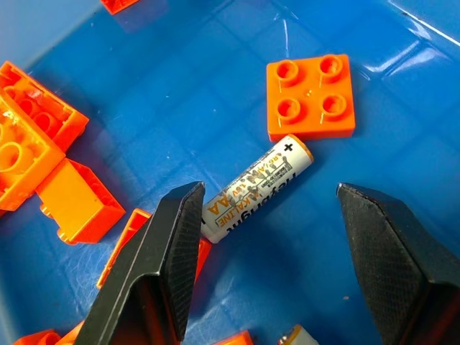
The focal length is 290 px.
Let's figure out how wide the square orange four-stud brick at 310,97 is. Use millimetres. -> 32 mm
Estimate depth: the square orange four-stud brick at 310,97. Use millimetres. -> 109 mm
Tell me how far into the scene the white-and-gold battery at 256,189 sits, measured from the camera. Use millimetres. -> 102 mm
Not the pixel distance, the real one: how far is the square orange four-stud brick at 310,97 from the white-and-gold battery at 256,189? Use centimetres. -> 4.2 cm
